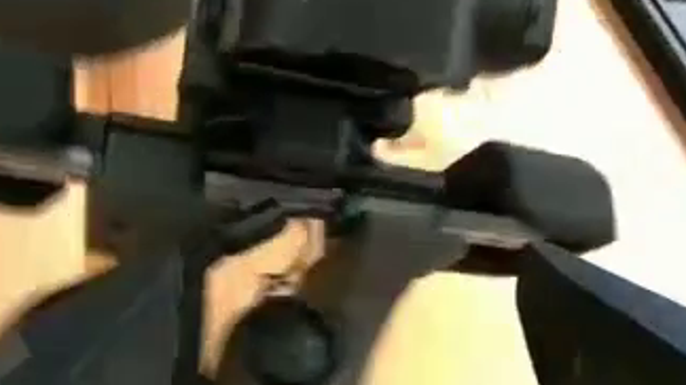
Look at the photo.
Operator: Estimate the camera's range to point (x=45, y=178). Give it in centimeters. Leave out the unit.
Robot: 18.1
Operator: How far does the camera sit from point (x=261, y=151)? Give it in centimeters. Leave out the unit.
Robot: 18.3
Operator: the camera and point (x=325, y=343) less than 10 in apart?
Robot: yes
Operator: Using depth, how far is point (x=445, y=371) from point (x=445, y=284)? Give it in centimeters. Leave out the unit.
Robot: 4.4
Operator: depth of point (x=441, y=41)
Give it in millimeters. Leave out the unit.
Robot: 146
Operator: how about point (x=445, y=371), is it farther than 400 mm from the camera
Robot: no
